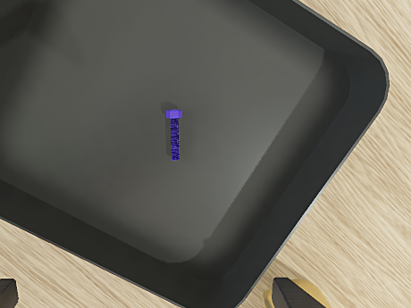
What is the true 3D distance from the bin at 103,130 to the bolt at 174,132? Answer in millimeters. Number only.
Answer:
67
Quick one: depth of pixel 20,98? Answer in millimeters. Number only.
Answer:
266
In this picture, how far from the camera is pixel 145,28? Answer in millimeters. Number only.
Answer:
263
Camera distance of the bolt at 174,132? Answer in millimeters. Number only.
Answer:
277
